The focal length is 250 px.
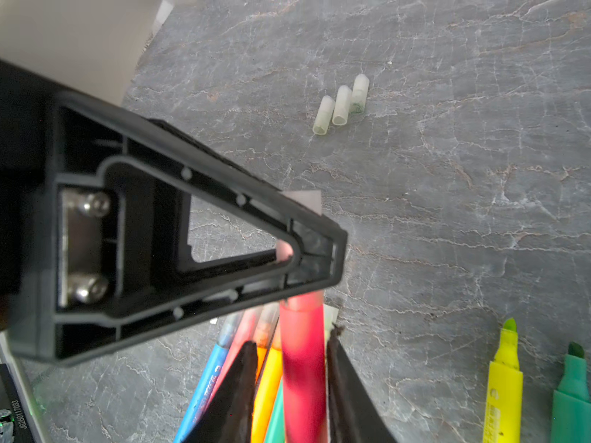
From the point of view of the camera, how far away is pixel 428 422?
0.542 feet

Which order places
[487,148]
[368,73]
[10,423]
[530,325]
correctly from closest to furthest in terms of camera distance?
[530,325]
[487,148]
[368,73]
[10,423]

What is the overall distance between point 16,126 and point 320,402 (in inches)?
4.29

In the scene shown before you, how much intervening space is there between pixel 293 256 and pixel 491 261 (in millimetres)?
171

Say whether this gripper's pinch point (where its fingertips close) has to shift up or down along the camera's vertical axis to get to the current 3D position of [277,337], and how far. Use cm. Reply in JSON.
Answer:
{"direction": "down", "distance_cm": 4.0}

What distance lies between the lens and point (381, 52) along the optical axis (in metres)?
0.270

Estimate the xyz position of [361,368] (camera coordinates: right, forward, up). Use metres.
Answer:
(0.048, 0.187, -0.100)

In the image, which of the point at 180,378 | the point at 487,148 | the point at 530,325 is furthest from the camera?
the point at 180,378

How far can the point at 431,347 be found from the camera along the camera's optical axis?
17.6 centimetres

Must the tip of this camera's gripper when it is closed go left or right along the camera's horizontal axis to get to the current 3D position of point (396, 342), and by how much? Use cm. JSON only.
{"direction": "right", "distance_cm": 7.5}

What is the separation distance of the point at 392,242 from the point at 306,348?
142mm

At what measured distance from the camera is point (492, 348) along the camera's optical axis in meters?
0.164

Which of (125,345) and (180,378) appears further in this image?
(180,378)

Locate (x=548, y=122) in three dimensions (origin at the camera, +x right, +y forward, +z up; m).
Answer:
(0.190, 0.191, 0.070)

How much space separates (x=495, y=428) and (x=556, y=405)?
1.33 inches

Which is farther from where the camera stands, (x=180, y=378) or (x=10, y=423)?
(x=10, y=423)

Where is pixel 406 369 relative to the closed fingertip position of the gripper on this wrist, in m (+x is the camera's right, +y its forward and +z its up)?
(0.079, 0.082, -0.048)

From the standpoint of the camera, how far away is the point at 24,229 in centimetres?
6.1

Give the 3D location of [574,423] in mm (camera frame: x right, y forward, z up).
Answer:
(142, 135, -97)

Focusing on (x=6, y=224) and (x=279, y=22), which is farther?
(x=279, y=22)

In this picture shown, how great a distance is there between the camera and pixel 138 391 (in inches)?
9.98

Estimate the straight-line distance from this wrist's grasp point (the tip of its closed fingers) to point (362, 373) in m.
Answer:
0.118

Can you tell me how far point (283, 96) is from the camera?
1.002 ft

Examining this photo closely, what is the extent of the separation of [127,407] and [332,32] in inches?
17.89

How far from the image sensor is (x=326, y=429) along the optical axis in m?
0.090

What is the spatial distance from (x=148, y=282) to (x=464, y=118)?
0.255 metres

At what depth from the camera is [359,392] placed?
0.071 metres
